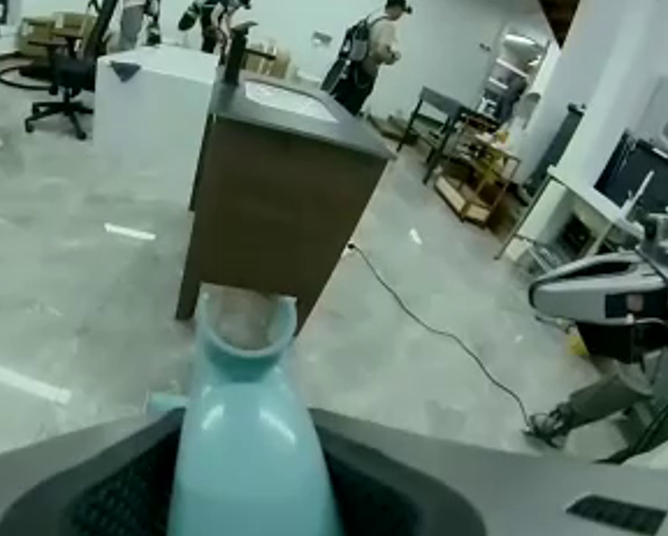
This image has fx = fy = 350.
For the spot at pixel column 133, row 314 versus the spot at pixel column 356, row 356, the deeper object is the spot at pixel column 356, row 356.
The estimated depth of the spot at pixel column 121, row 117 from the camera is 1.70 meters.
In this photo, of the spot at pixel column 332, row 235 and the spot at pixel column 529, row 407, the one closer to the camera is the spot at pixel column 332, row 235.
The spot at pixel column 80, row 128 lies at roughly 1.74 meters from the camera.
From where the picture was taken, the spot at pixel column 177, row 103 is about 1.71 meters away.
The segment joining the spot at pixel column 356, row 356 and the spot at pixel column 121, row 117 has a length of 1.84 meters.
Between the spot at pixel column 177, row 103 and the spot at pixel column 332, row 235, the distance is 1.37 meters.
